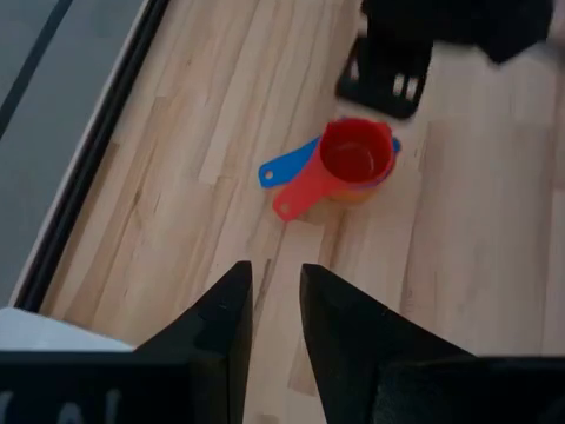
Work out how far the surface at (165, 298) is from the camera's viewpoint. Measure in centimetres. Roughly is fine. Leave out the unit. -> 42
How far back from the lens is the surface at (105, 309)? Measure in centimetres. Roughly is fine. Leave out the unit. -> 41
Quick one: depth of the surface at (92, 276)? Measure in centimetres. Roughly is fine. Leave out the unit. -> 43
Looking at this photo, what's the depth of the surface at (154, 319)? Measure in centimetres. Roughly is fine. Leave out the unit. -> 41
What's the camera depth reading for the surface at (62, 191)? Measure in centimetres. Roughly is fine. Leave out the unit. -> 44
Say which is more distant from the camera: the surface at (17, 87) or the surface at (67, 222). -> surface at (17, 87)
